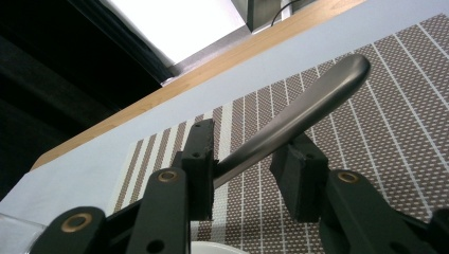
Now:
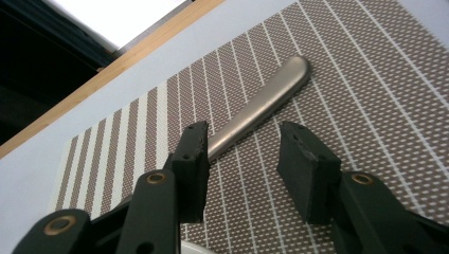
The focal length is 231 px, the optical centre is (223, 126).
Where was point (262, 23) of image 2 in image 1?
[333, 60]
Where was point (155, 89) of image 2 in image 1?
[220, 108]
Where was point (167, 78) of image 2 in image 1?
[233, 100]
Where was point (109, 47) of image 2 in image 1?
[167, 62]
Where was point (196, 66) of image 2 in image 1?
[263, 92]
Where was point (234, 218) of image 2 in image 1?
[292, 241]
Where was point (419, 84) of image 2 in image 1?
out of view
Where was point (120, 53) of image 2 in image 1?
[176, 69]
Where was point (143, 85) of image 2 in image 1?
[208, 103]
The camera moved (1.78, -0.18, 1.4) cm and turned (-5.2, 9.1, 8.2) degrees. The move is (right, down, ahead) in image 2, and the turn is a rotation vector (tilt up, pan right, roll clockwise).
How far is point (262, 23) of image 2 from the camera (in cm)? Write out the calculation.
Same point in image 1: (333, 60)
Lens distortion: small
With the camera's turn undone = (333, 60) rotated by (5.2, -9.1, -8.2) degrees = (282, 29)
Parallax in x = 282 − 262 = 20 px
Pixels from centre = 282 − 223 = 59 px
Depth = (focal length × move right − pixels from centre × move ahead) / parallax = (231 × 1.78 − 59 × 1.4) / 20 = (411.18 − 82.6) / 20 = 328.58 / 20 = 16.4 cm
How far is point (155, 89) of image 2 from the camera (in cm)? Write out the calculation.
Same point in image 1: (220, 108)
Lens distortion: small
With the camera's turn undone = (220, 108) rotated by (5.2, -9.1, -8.2) degrees = (179, 90)
Parallax in x = 179 − 155 = 24 px
Pixels from centre = 179 − 223 = -44 px
Depth = (focal length × move right − pixels from centre × move ahead) / parallax = (231 × 1.78 − (-44) × 1.4) / 24 = (411.18 − (-61.6)) / 24 = 472.78 / 24 = 19.7 cm
